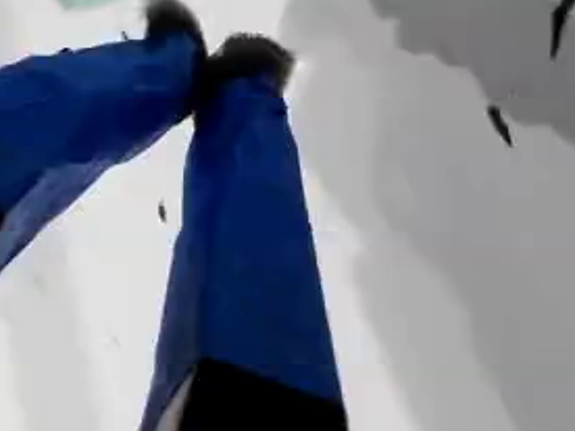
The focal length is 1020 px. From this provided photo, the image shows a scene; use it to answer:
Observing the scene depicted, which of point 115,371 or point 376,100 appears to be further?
point 115,371

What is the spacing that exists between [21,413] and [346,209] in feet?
0.43

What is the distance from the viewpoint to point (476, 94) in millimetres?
166

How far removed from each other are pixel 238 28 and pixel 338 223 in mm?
42

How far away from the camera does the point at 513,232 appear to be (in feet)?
0.55

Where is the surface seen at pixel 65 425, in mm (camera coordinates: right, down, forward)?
(-57, 54, 263)

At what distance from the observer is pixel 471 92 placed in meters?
0.17

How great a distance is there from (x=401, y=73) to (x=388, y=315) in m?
0.04

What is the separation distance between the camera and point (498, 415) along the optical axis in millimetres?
178

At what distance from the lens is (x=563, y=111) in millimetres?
157

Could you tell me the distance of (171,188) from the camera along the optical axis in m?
0.22

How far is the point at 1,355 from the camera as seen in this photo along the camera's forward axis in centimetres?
27.5

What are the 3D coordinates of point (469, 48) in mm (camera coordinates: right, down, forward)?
(29, -27, 165)

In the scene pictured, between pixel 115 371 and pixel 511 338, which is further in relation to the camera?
pixel 115 371

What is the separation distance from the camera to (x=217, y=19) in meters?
0.20

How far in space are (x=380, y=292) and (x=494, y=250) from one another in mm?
25

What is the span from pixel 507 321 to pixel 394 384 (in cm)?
2.8

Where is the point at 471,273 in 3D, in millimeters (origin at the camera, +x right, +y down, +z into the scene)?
(30, 10, 175)

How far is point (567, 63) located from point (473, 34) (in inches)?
0.62

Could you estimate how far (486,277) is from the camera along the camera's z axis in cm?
17.3
